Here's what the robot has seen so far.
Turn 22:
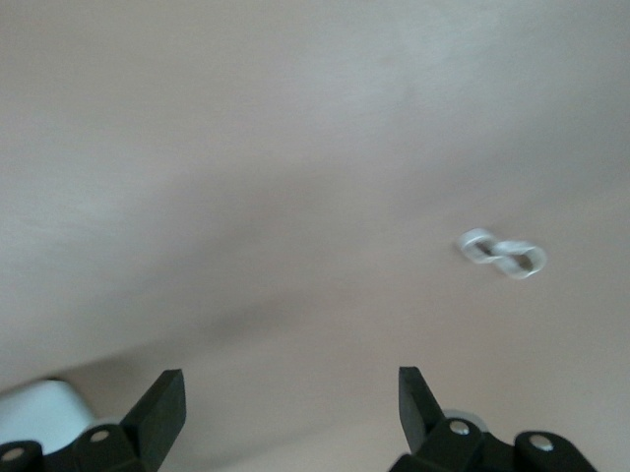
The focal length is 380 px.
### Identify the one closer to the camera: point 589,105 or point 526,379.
Point 589,105.

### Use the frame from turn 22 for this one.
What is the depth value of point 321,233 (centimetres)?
33.6 cm.

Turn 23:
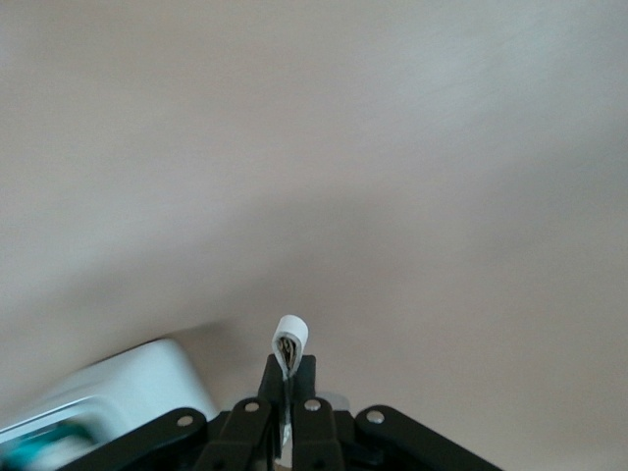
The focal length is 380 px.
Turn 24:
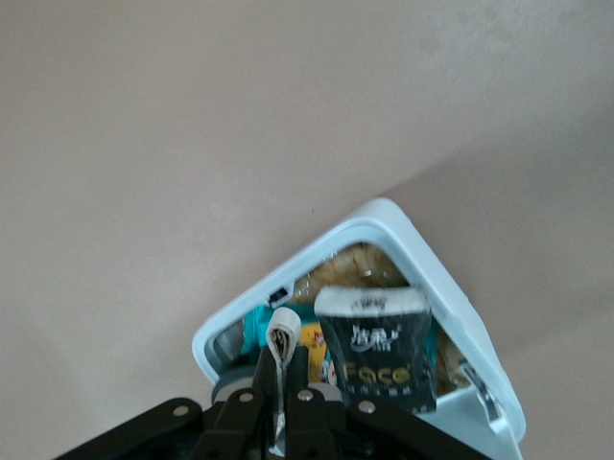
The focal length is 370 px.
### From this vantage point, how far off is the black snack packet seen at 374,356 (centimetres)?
16.7 cm.

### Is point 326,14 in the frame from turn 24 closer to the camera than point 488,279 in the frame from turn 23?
Yep.

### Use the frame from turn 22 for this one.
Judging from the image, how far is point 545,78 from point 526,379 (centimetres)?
28.2 cm.

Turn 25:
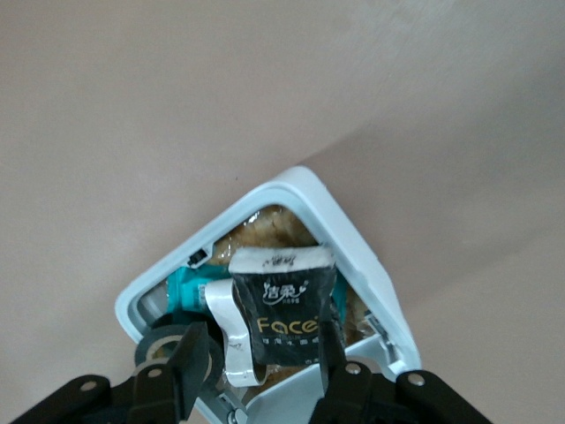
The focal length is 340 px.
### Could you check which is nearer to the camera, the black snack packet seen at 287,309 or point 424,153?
The black snack packet seen at 287,309.

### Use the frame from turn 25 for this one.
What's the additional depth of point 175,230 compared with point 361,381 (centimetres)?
22.4 cm.

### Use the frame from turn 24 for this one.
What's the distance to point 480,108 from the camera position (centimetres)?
26.5 cm.

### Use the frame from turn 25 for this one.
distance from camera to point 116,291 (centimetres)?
35.9 cm.

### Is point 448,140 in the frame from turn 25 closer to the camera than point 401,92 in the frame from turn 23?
Yep.

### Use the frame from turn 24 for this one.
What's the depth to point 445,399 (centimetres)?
21.9 cm.

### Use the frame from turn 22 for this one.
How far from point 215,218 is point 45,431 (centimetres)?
23.2 cm.

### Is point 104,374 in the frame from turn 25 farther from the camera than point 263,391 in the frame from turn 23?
Yep.

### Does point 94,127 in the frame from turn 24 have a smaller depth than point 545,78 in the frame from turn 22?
Nope.

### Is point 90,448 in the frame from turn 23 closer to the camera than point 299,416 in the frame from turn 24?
Nope.

